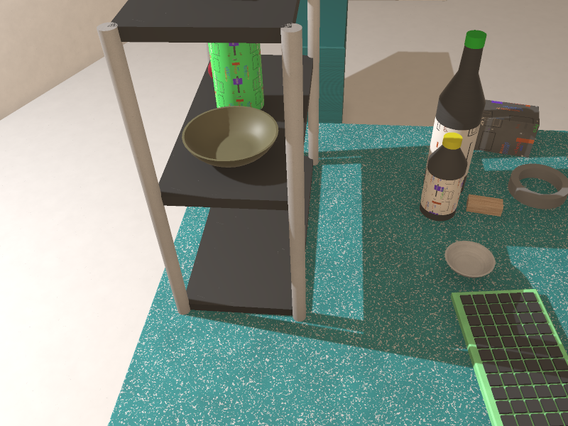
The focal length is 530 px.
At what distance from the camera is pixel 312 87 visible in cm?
95.8

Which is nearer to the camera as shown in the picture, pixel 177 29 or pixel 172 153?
pixel 177 29

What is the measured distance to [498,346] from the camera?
0.739 metres

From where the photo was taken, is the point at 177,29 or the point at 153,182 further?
the point at 153,182

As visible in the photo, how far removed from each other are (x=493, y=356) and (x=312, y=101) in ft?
1.733

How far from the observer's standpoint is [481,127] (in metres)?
1.059

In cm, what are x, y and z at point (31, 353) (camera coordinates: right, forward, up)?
(-74.7, 157.2, -41.7)

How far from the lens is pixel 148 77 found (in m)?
2.776

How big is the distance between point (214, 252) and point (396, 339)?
0.327 meters

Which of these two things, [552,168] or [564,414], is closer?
[564,414]

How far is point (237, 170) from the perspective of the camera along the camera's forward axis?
0.699 m

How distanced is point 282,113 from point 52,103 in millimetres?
2185

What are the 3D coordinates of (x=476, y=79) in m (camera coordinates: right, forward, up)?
(0.308, 0.852, 0.214)

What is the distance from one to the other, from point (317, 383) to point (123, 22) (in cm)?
51.1

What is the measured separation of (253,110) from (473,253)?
1.434ft

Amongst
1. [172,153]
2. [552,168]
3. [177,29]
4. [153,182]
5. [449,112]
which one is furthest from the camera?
[552,168]

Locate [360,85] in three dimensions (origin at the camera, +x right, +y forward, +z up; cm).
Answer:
(37.9, 263.5, 63.2)

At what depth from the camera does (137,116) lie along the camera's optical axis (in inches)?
22.82

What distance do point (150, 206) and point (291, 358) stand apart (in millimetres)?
295

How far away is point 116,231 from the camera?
6.366 ft

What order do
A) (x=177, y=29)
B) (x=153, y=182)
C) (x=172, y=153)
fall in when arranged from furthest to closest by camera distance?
1. (x=172, y=153)
2. (x=153, y=182)
3. (x=177, y=29)

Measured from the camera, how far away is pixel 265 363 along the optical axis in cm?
75.3

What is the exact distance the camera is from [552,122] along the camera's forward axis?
234.3cm
